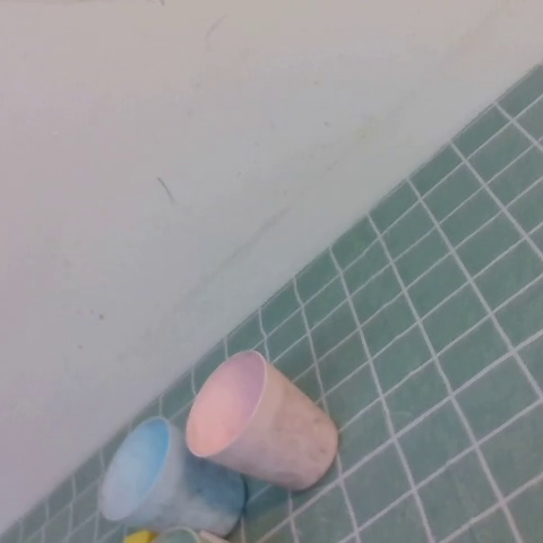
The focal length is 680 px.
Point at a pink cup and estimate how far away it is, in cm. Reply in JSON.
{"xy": [259, 422], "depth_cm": 41.5}
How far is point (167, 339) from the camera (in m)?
0.653
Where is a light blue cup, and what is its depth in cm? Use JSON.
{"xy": [165, 480], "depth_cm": 45.1}
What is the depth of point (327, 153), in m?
0.568
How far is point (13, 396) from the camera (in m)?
0.666
